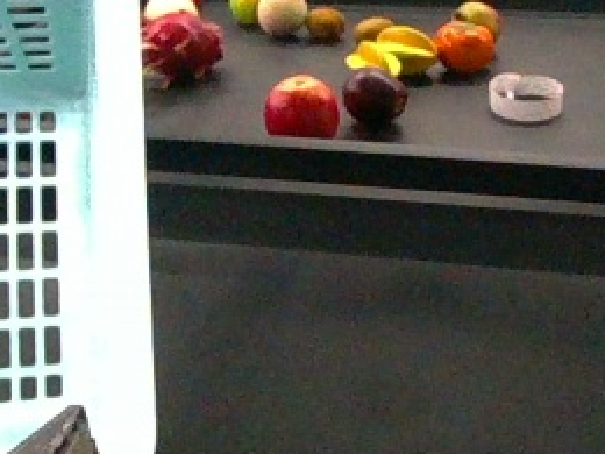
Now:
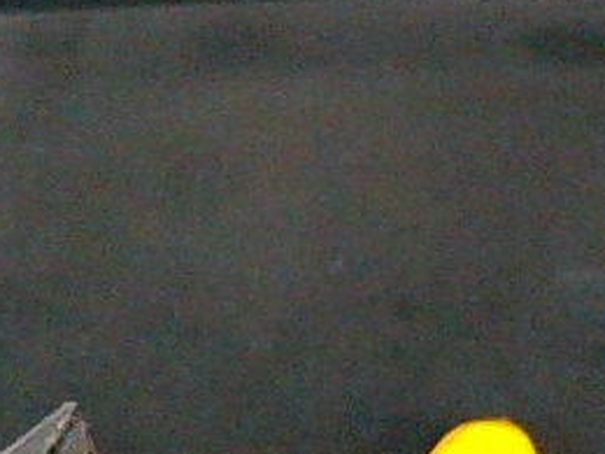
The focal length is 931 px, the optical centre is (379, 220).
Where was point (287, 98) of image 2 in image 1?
[464, 344]
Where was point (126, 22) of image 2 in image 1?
[334, 264]
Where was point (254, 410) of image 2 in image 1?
out of view
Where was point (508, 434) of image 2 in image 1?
out of view
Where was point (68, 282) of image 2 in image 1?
out of view
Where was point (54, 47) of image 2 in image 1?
[273, 276]
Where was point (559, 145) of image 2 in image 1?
out of view
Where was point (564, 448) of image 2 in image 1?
out of view
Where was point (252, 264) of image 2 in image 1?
out of view
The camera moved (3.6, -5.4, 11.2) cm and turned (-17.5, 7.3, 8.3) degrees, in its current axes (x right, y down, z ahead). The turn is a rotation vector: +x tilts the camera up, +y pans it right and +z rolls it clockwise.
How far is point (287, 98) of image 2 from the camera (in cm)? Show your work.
Match in image 1: (464, 344)
Lens distortion: small
Without the rotation = (464, 344) rotated by (17.5, -7.3, -8.3) degrees = (341, 53)
Shift in x = 341 - 287 = 54 px
Pixels from centre = 341 - 379 = -38 px
Depth = (focal length * move right - pixels from centre * move ahead) / shift = (931 * 3.6 - (-38) * 11.2) / 54 = (3351.6 - (-425.6)) / 54 = 3777.2 / 54 = 69.9 cm
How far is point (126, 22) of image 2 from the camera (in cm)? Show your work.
Match in image 1: (334, 264)
Lens distortion: small
Without the rotation = (334, 264) rotated by (17.5, -7.3, -8.3) degrees = (196, -11)
Shift in x = 196 - 126 = 70 px
Pixels from centre = 196 - 379 = -183 px
Depth = (focal length * move right - pixels from centre * move ahead) / shift = (931 * 3.6 - (-183) * 11.2) / 70 = (3351.6 - (-2049.6)) / 70 = 5401.2 / 70 = 77.2 cm
